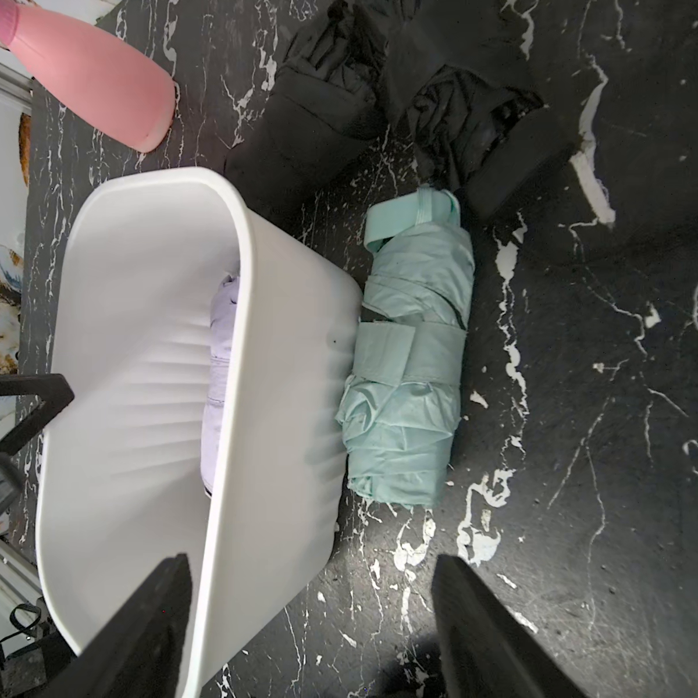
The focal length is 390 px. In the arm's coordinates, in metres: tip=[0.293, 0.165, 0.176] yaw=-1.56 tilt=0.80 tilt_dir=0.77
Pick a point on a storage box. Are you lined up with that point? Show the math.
Storage box: at (289, 394)
Where the gripper would land if it went straight down: (479, 466)
Offset right in the picture ≈ -0.064 m
Offset up in the picture ≈ 0.040 m
Picture right, in the arm's axes = (cos(yaw), sin(yaw)) = (cos(-1.56), sin(-1.56)) = (0.011, -1.000)
Picture up, in the arm's axes = (-sin(yaw), cos(yaw)) = (1.000, 0.011)
Move = offset right × picture right + offset up × picture up = -0.064 × (0.011, -1.000) + 0.040 × (1.000, 0.011) = (0.039, 0.064) m
Goal = tip + move = (0.293, 0.165) + (0.039, 0.064) = (0.332, 0.229) m
Distance to move = √(0.039² + 0.064²) = 0.075 m
Lined up (within 0.02 m)? 0.075 ≥ 0.02, so no
